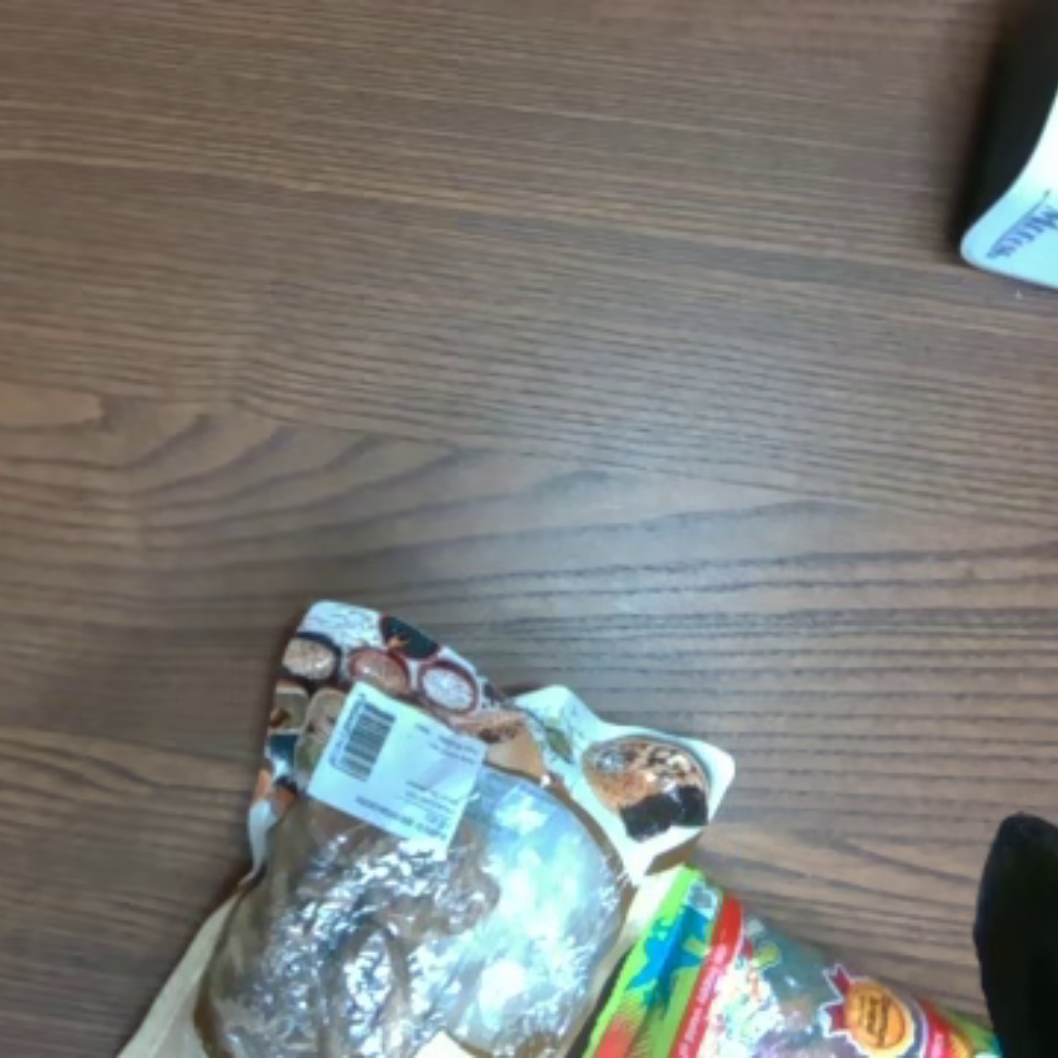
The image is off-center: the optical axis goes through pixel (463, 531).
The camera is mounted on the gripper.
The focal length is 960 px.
Where would the snack pouch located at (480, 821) be in the camera's coordinate system (x right, y down, z forward)? Give x, y, z in cm.
Answer:
[0.5, 9.2, 30.3]
What are the coordinates, in cm, of the white barcode sticker in a camera-centered frame with axes x right, y down, z forward?
Answer:
[-2.3, 7.7, 30.5]
